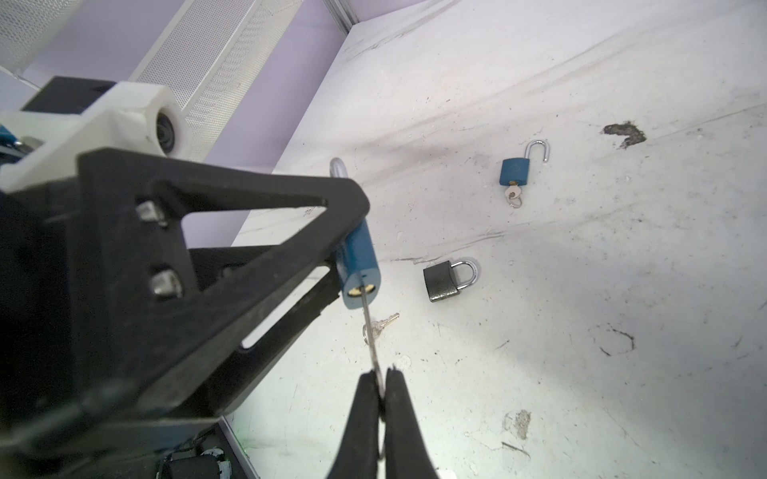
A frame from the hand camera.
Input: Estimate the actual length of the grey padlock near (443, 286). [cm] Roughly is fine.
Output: Somewhere around 5 centimetres.
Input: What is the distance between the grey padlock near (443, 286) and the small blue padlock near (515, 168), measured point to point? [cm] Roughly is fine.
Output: ~13 centimetres
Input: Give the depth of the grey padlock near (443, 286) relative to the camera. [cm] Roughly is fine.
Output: Roughly 26 centimetres from the viewpoint.
